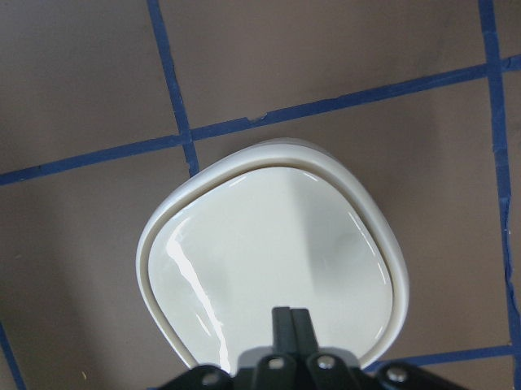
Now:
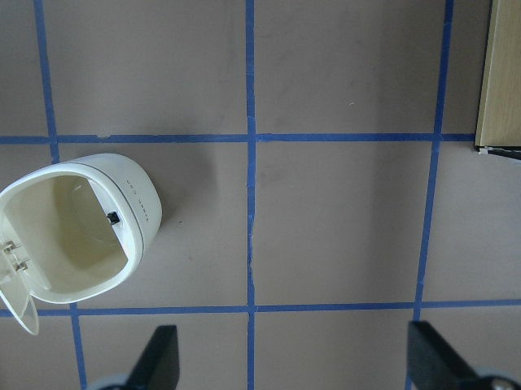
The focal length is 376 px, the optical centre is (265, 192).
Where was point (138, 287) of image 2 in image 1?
hidden
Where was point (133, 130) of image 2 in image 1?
[299, 98]
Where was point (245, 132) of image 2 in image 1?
[482, 60]
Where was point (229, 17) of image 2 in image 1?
out of view
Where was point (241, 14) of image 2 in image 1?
out of view
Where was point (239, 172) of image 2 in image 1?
[478, 130]
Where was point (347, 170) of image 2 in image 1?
out of view
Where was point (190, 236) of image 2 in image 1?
[407, 248]
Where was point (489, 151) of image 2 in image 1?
out of view
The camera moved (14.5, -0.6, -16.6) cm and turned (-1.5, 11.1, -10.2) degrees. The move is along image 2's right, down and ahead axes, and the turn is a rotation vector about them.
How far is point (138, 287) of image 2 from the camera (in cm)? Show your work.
Match in image 1: hidden, so can't triangulate
Depth: about 51.2 cm
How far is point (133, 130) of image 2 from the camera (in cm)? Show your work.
Match in image 1: (299, 98)
Lens distortion: small
With the camera's turn undone = (299, 98) rotated by (1.5, -11.1, 10.2) degrees = (243, 89)
Parallax in x = 243 - 133 = 110 px
Pixels from centre = 243 - 265 = -22 px
Depth = (focal length * move right - pixels from centre * move ahead) / parallax = (376 * 14.5 - (-22) * (-16.6)) / 110 = (5452 - 365.2) / 110 = 5086.8 / 110 = 46.2 cm
